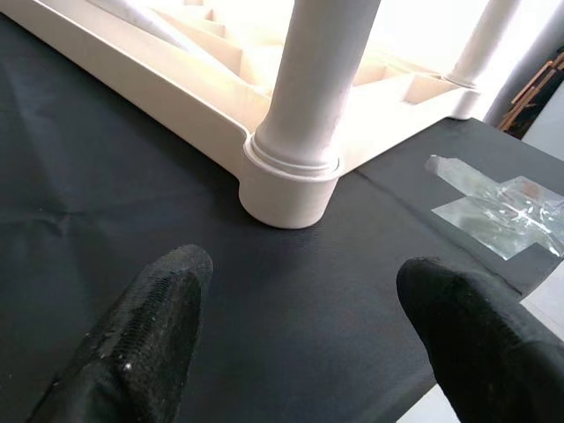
<question>From where this photo was taken, how far away is the point at (279, 314)? I need it in mm. Return JSON.</question>
<answer>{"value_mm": 169}</answer>
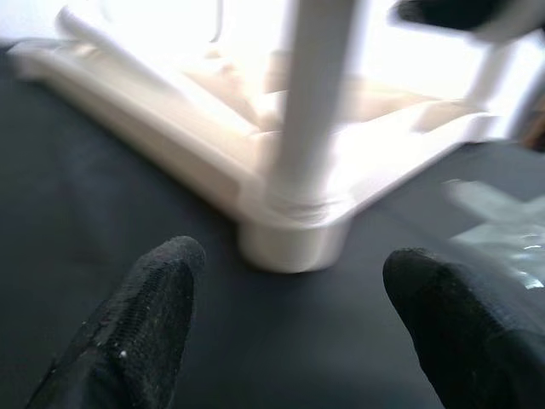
<question>From where this photo was taken, how far away is the point at (183, 249)? I need it in mm. Return JSON.</question>
<answer>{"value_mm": 88}</answer>
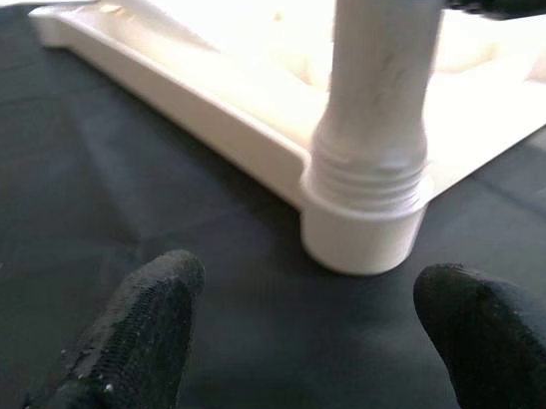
<question>From where this photo was taken, how far away is the point at (44, 271)? I need it in mm. Return JSON.</question>
<answer>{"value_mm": 182}</answer>
